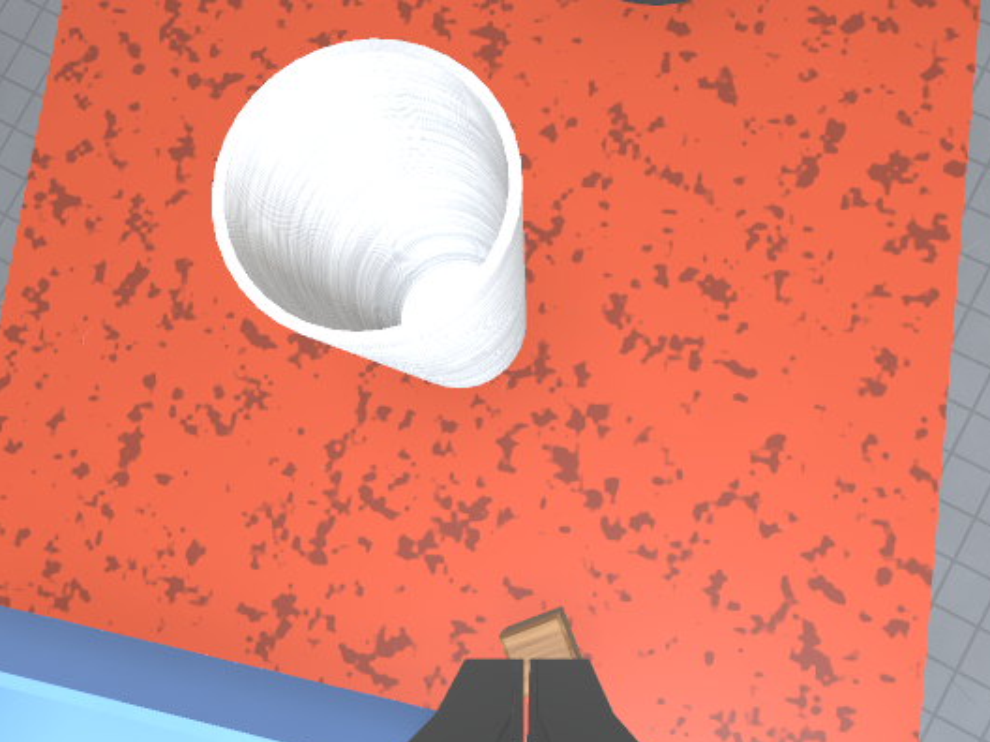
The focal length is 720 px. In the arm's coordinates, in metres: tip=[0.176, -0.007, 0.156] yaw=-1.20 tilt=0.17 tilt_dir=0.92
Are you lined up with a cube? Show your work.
Cube: at (540, 639)
Going straight down, the gripper lands at: (559, 624)
Offset right in the picture ~ -0.006 m
Offset up in the picture ~ -0.005 m
Picture right, in the arm's axes = (cos(yaw), sin(yaw)) = (cos(-1.20), sin(-1.20)) = (0.362, -0.932)
Picture up, in the arm's axes = (-sin(yaw), cos(yaw)) = (0.932, 0.362)
Move = offset right * picture right + offset up * picture up = -0.006 * (0.362, -0.932) + (-0.005) * (0.932, 0.362) = (-0.007, 0.004) m
New position = tip + move = (0.176, -0.007) + (-0.007, 0.004) = (0.169, -0.003) m
Distance to move = sqrt((-0.007)**2 + 0.004**2) = 0.008 m
Lined up (within 0.02 m)? 0.008 < 0.02, so yes
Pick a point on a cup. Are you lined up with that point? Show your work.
Cup: at (379, 210)
Going straight down, the gripper lands at: (559, 624)
Offset right in the picture ~ -0.055 m
Offset up in the picture ~ 0.133 m
Picture right, in the arm's axes = (cos(yaw), sin(yaw)) = (cos(-1.20), sin(-1.20)) = (0.362, -0.932)
Picture up, in the arm's axes = (-sin(yaw), cos(yaw)) = (0.932, 0.362)
Move = offset right * picture right + offset up * picture up = -0.055 * (0.362, -0.932) + 0.133 * (0.932, 0.362) = (0.104, 0.099) m
New position = tip + move = (0.176, -0.007) + (0.104, 0.099) = (0.280, 0.092) m
Distance to move = sqrt(0.104**2 + 0.099**2) = 0.144 m
Lined up (within 0.02 m)? 0.144 >= 0.02, so no
